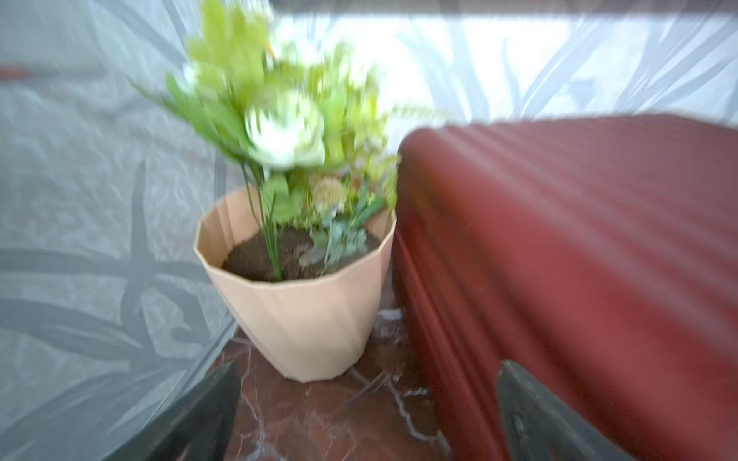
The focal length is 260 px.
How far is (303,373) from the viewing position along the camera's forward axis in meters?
0.292

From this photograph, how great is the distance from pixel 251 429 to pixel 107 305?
0.197 meters

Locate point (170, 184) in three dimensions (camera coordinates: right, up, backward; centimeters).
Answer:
(-24.6, 5.2, -32.3)

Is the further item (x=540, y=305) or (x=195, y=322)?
(x=195, y=322)

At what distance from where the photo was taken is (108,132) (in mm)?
257

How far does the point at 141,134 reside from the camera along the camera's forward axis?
0.938ft

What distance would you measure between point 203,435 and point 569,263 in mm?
164

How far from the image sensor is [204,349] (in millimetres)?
382

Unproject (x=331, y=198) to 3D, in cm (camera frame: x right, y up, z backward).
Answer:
(-3.7, 2.9, -26.4)

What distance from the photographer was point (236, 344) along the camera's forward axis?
35.6 cm

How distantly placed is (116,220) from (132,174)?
0.049 meters

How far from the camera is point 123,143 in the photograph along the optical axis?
271 mm

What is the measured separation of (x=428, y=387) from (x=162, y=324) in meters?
0.344

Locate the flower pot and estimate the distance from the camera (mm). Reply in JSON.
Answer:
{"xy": [303, 312], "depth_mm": 209}

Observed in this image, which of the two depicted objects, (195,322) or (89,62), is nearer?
(89,62)

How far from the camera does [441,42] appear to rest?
0.381 meters

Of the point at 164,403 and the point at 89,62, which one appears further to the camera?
the point at 164,403

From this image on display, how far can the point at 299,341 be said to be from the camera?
0.778 feet
